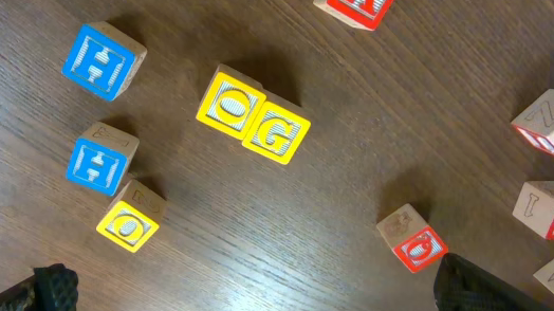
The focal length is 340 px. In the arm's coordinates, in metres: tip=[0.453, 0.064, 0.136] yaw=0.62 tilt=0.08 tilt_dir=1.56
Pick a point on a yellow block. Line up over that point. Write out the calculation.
Yellow block: pixel (279, 129)
Going straight down, the gripper lands at: (235, 142)
Gap right in the image: about 0.026 m
Gap up in the image: about 0.007 m
Image right, in the arm's axes = (cos(yaw), sin(yaw)) = (cos(0.62), sin(0.62)) = (0.814, 0.581)
Image up, in the arm's axes = (-sin(yaw), cos(yaw)) = (-0.581, 0.814)
Move = gap right * image right + gap up * image up = 0.026 * (0.814, 0.581) + 0.007 * (-0.581, 0.814) = (0.017, 0.021) m
New position = tip + move = (0.453, 0.064) + (0.017, 0.021) = (0.470, 0.085) m
Length of the move = sqrt(0.017^2 + 0.021^2) = 0.027 m
Lined up already (within 0.02 m)? 0.027 >= 0.02, so no
